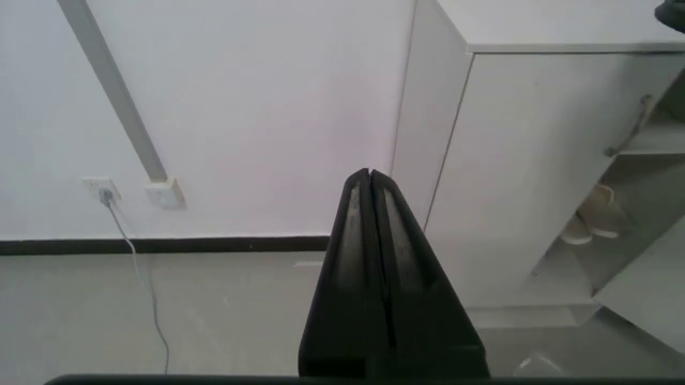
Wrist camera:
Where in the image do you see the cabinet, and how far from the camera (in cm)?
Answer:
(535, 159), 48.3 cm
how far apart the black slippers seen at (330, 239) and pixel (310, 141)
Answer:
I'd need a view that shows the black slippers, and this one doesn't.
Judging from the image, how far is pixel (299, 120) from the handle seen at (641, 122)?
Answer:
Just about 56.9 cm.
